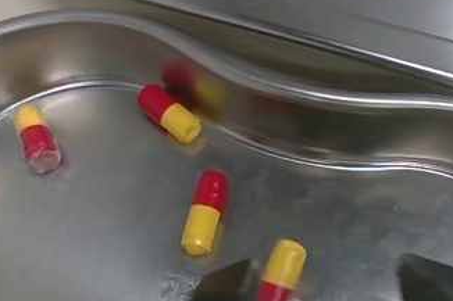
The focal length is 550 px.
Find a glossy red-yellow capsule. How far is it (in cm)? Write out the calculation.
Location: (38, 142)
Edges: (21, 106), (50, 171)
Span in the image = sqrt((50 - 21)**2 + (171 - 106)**2) = 71 px
Real span ~ 1.9 cm
Distance = focal length * real span / span in the image = 550 * 1.9 / 71 = 14.7 cm
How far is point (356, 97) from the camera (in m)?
0.121
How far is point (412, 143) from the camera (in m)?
0.129
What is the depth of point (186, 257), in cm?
13.0
